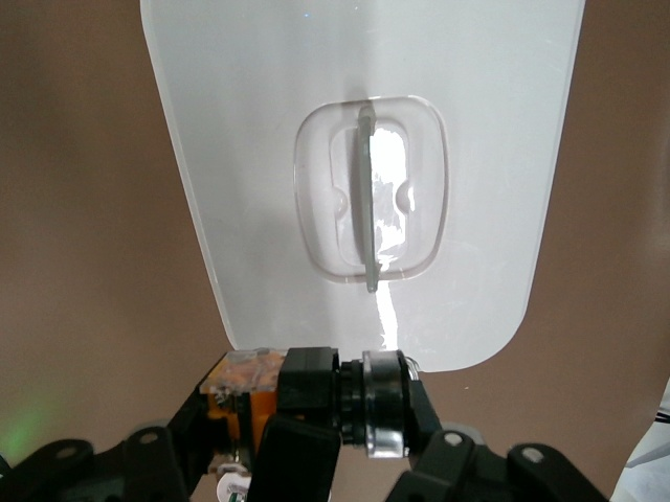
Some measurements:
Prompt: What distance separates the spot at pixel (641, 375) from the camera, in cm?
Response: 56.4 centimetres

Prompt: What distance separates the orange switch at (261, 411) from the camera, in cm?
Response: 12.2 centimetres

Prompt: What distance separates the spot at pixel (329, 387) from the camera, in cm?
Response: 12.4 centimetres

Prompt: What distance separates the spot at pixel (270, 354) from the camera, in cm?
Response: 14.3 centimetres

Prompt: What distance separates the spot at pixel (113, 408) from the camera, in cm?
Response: 56.2 centimetres

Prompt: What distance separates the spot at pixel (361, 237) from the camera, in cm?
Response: 27.5 centimetres

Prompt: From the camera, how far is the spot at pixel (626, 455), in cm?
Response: 65.3 centimetres

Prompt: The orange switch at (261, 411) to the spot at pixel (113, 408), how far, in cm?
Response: 55.3 centimetres

